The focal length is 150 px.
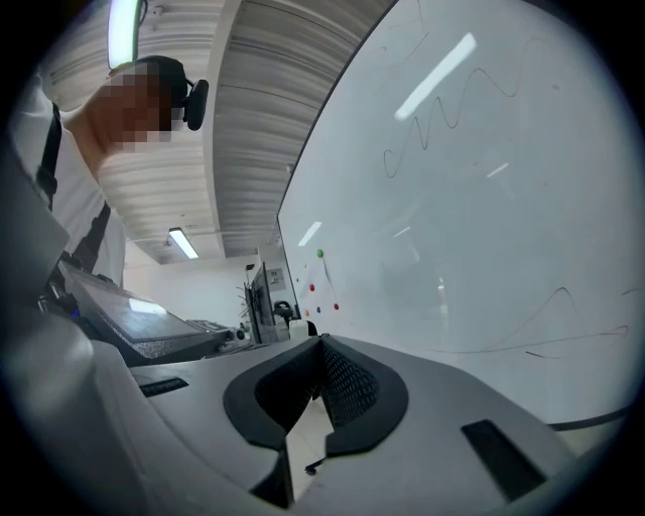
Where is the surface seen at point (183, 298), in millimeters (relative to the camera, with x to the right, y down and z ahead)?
(-3349, 1029, 2914)

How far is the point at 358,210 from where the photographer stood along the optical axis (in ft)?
1.25

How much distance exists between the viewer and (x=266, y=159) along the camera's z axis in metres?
1.83

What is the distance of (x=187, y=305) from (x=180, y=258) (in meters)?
1.21

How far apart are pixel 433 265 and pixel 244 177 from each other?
2.50 meters

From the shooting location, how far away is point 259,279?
196.6 centimetres

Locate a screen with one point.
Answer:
(127, 314)

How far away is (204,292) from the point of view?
3210mm

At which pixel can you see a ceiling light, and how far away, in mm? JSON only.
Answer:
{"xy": [183, 243], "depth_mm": 2264}

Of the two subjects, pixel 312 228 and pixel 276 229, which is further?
pixel 276 229

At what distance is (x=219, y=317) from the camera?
124.77 inches

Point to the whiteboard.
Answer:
[484,221]

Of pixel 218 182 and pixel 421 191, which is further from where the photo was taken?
pixel 218 182

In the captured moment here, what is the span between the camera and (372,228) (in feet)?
1.14

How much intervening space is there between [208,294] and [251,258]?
1531 millimetres

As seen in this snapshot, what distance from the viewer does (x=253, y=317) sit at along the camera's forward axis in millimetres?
2106

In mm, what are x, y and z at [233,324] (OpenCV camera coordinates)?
(-2151, 1652, 3267)

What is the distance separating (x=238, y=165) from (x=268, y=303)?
1.87 m

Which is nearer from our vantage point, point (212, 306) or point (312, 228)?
point (312, 228)

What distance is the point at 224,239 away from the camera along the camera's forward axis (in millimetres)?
3305
